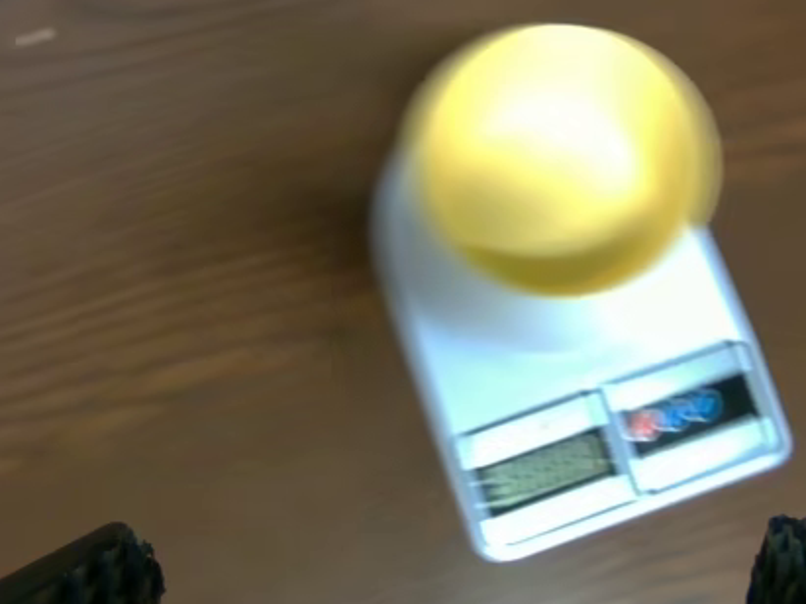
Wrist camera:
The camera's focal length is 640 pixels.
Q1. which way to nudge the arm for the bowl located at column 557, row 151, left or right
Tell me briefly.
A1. From what I can see, right.

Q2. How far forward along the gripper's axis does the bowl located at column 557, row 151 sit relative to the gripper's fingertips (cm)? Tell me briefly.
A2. 22.7cm along the approach axis.

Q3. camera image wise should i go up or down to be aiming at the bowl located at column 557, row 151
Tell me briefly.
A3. Up, toward the bowl located at column 557, row 151.

